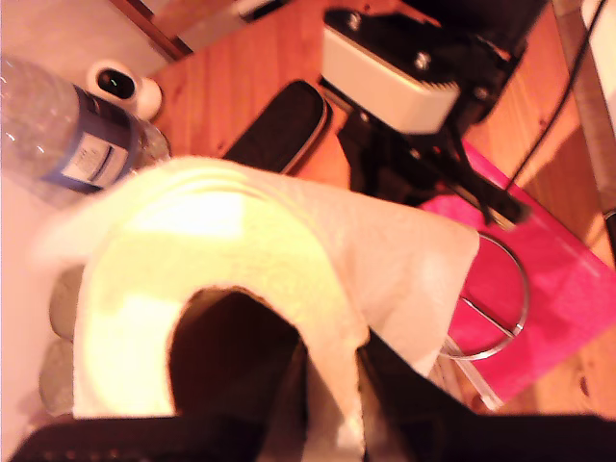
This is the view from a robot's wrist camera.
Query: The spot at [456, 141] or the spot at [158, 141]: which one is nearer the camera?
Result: That would be the spot at [456, 141].
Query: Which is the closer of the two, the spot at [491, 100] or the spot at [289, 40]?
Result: The spot at [491, 100].
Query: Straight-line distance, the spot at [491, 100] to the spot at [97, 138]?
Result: The distance is about 57.3 centimeters.
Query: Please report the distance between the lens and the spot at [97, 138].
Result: Around 63.8 centimeters.
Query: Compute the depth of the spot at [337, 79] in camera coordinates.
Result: The spot at [337, 79] sits about 21.5 centimeters away.
